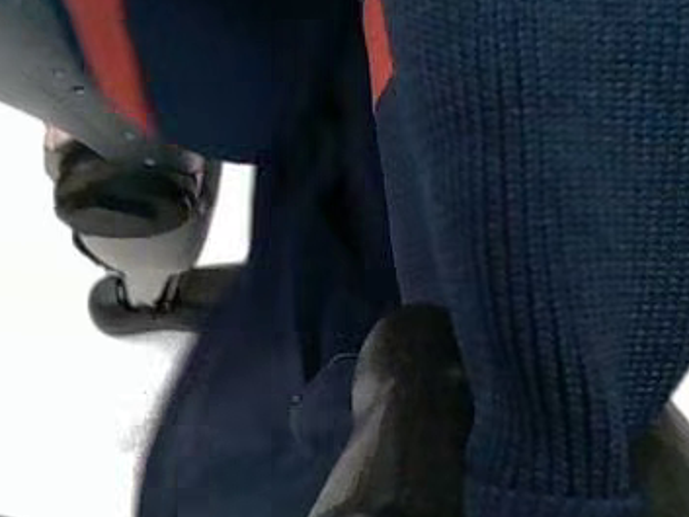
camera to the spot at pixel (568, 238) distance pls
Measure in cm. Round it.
6 cm
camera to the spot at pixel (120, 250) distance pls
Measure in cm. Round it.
49 cm
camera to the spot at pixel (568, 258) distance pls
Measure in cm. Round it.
6 cm
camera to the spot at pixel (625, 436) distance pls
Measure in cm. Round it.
6 cm
